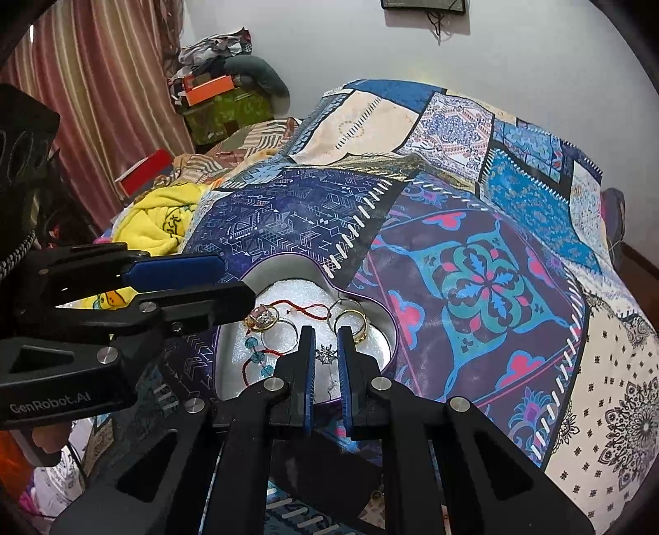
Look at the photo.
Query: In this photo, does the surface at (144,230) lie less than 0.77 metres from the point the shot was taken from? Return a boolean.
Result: True
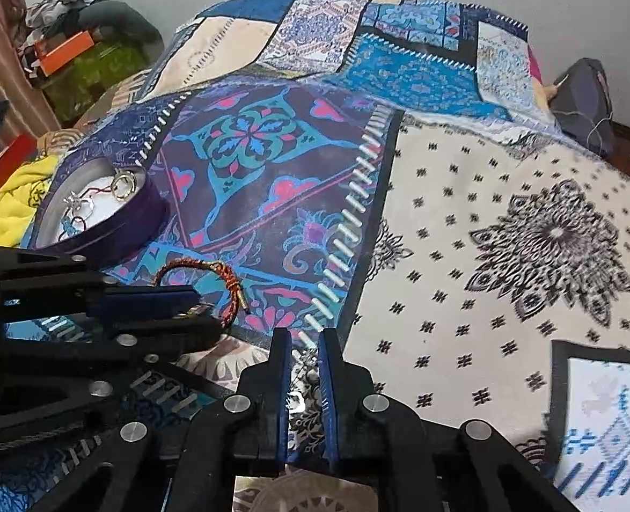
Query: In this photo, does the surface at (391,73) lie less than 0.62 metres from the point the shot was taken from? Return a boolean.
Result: True
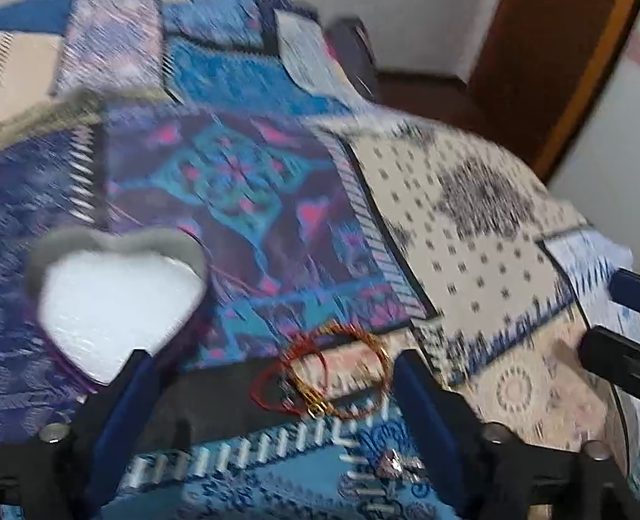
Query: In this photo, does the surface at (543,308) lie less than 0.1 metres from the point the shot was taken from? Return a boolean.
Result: False
